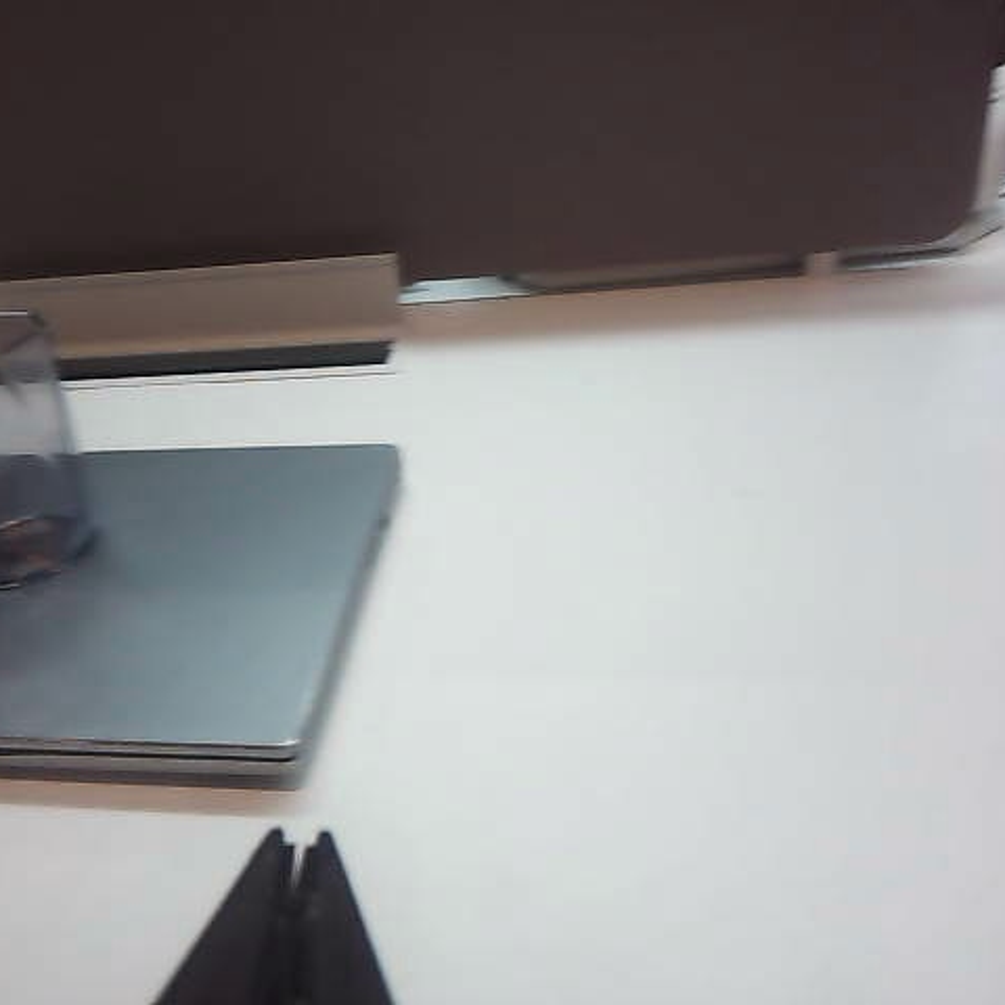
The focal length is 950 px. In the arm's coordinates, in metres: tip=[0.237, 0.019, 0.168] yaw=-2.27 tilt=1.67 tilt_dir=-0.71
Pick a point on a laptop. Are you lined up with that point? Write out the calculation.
Laptop: at (214, 608)
Going straight down, the gripper lands: below the picture
Offset right in the picture ≈ -0.081 m
Offset up in the picture ≈ 0.258 m
Picture right, in the arm's axes = (cos(yaw), sin(yaw)) = (cos(-2.27), sin(-2.27)) = (-0.644, -0.765)
Picture up, in the arm's axes = (-sin(yaw), cos(yaw)) = (0.765, -0.644)
Move = offset right · picture right + offset up · picture up = -0.081 · (-0.644, -0.765) + 0.258 · (0.765, -0.644) = (0.250, -0.104) m
New position = tip + move = (0.237, 0.019) + (0.250, -0.104) = (0.487, -0.085) m
Distance to move = √(0.250² + (-0.104)²) = 0.271 m
Lined up (within 0.02 m)? 0.271 ≥ 0.02, so no
